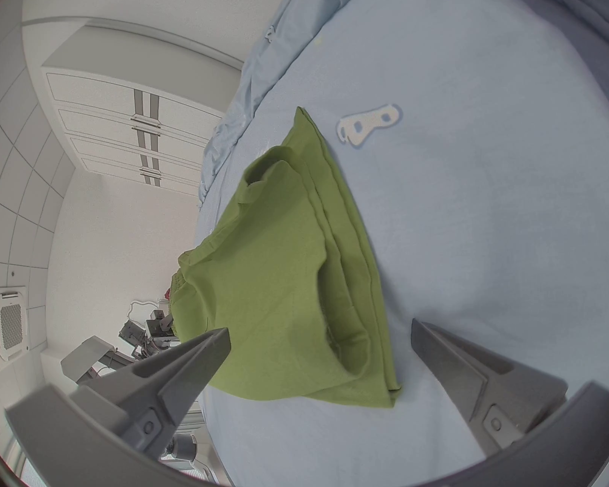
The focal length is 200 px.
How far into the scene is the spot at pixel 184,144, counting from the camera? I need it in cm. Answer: 133.5 centimetres.
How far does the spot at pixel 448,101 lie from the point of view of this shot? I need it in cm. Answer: Around 7.3 centimetres.
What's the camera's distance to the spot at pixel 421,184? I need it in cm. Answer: It's about 8.5 centimetres away.
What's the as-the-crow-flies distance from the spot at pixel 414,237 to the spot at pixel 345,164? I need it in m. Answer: I'd say 0.077 metres.
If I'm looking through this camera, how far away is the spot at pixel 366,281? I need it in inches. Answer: About 4.0 inches.
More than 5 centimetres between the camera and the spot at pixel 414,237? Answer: yes
